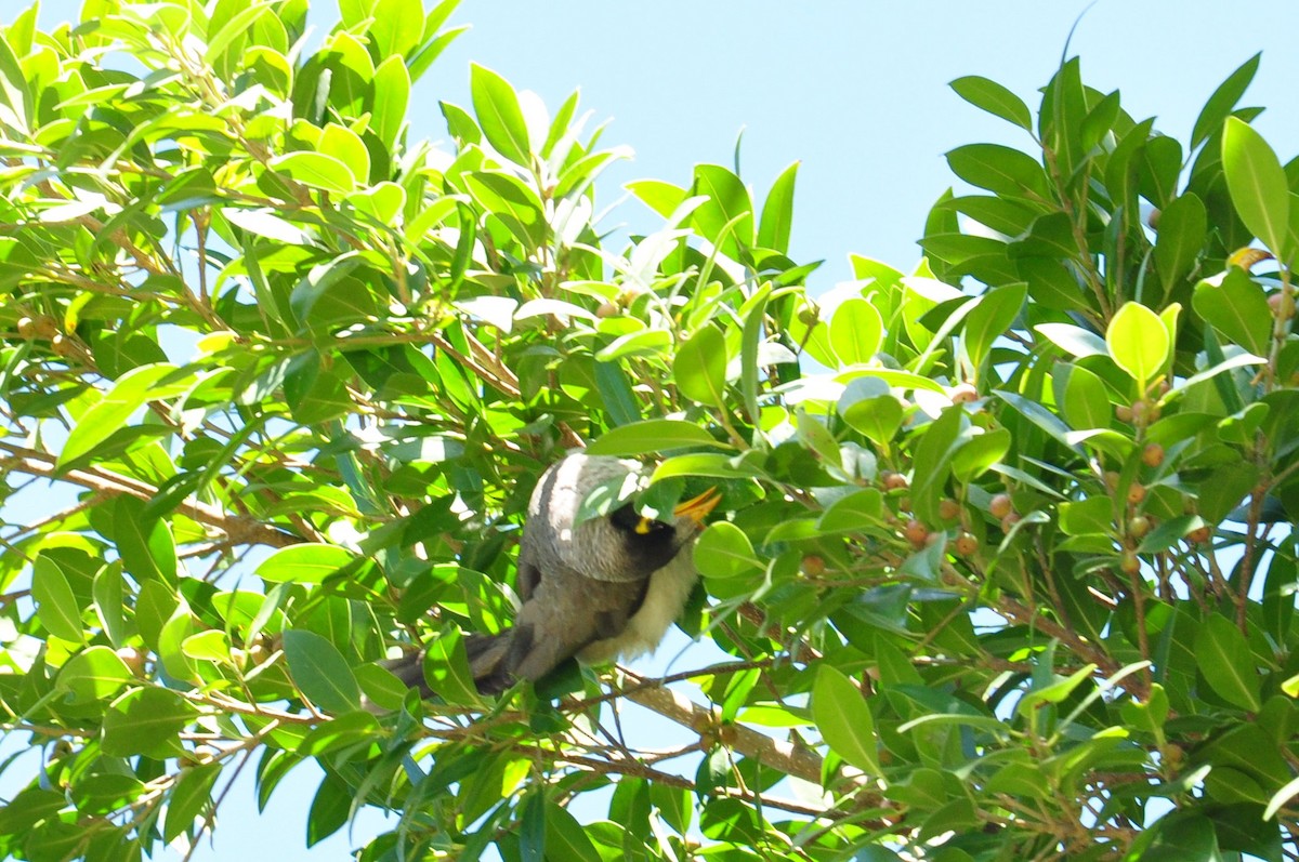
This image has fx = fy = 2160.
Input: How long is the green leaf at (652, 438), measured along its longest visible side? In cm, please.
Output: Roughly 6.3 centimeters
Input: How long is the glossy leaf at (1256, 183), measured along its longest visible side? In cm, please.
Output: Roughly 6.5 centimeters
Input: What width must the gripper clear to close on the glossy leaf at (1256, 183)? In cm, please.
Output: Roughly 2.5 centimeters
